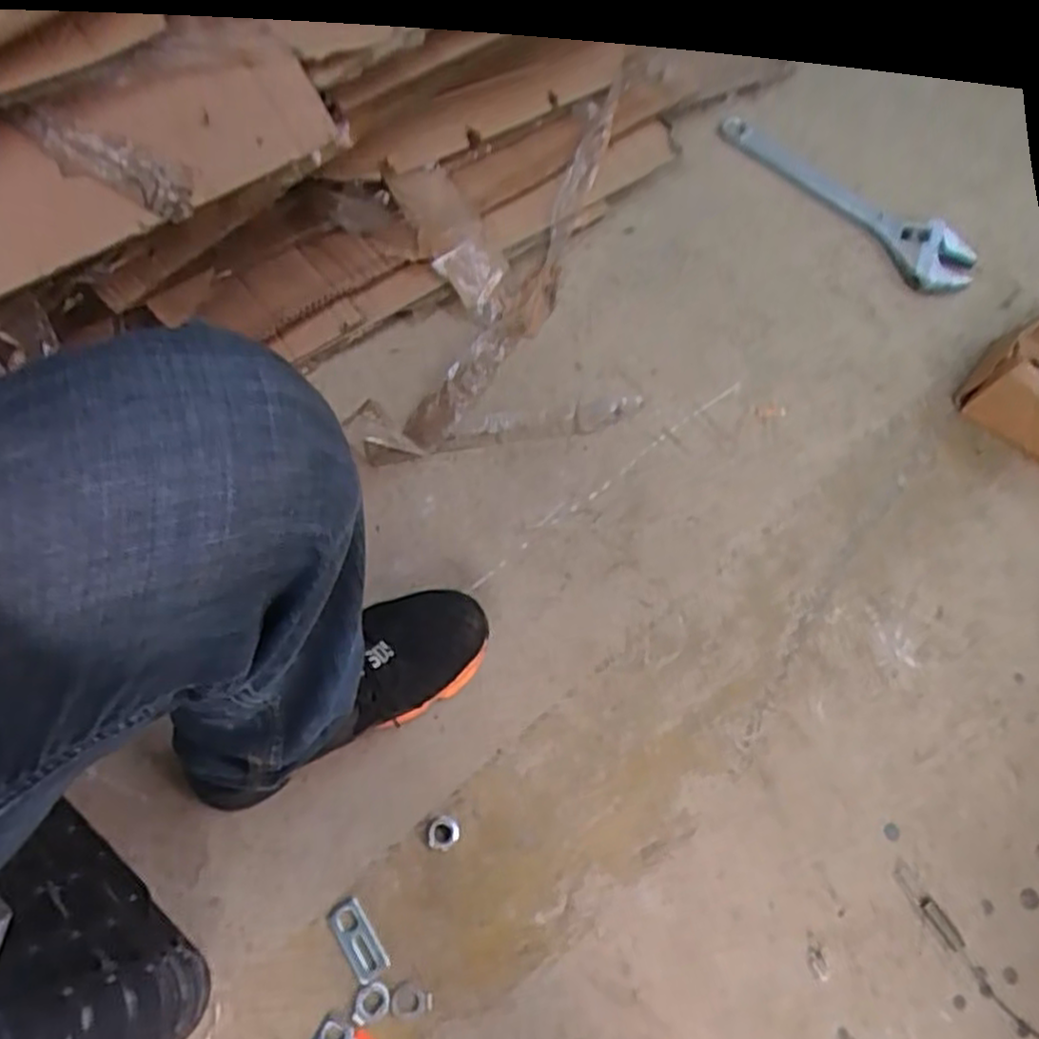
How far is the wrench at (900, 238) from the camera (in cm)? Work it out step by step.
Edge pixels: (735, 116), (959, 291)
Actual span across the view ≈ 34.7 cm
Apparent span = √((959 - 735)² + (291 - 116)²) = 284 px
Focal length ≈ 740 px
Distance = focal length · actual span / apparent span = 740 · 34.7 / 284 = 90.4 cm
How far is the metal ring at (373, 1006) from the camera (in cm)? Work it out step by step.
Edge pixels: (371, 982), (371, 1023)
Actual span across the view ≈ 3.2 cm
Apparent span = 1023 - 982 = 41 px
Distance = focal length · actual span / apparent span = 740 · 3.2 / 41 = 57.8 cm
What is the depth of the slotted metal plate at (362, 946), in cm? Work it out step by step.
Edge pixels: (338, 903), (377, 978)
Actual span across the view ≈ 6.7 cm
Apparent span = √((377 - 338)² + (978 - 903)²) = 85 px
Distance = focal length · actual span / apparent span = 740 · 6.7 / 85 = 58.3 cm
